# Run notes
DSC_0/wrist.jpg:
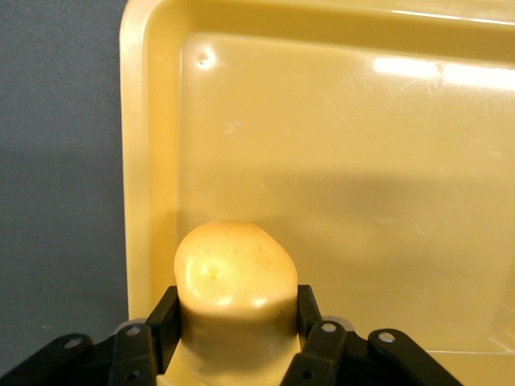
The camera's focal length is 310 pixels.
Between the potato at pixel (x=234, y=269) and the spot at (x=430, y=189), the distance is 149 mm.
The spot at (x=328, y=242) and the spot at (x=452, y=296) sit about 108 mm from each other.
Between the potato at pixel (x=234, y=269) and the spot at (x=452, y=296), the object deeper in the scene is the spot at (x=452, y=296).
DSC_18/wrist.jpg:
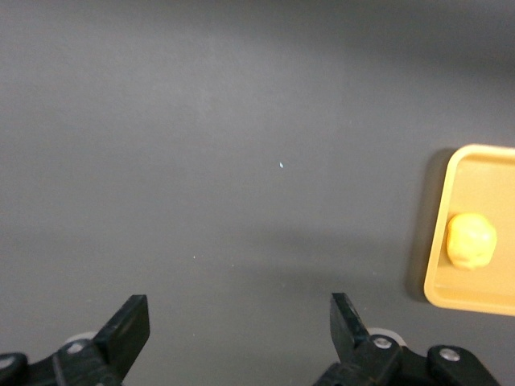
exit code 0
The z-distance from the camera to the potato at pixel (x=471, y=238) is 467 mm.
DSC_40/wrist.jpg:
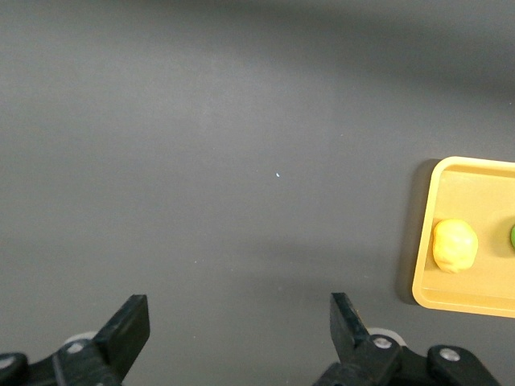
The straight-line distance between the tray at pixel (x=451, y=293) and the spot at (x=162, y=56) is 653 mm.
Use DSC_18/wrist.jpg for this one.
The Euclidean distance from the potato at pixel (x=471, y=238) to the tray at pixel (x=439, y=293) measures 108 mm.
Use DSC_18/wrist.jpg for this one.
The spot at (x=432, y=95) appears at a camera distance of 482 mm.
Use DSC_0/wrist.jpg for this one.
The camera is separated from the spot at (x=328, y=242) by 214 mm.
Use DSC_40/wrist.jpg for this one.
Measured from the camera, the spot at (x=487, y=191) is 535 mm away.
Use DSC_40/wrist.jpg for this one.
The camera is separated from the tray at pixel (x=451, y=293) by 555 mm.
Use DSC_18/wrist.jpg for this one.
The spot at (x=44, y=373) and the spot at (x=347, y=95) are 487 mm apart.
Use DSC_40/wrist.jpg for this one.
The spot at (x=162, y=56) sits 523 mm from the camera.
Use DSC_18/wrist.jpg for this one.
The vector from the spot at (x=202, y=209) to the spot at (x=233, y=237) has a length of 71 mm.
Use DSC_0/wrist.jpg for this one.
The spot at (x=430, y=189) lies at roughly 209 mm from the camera.
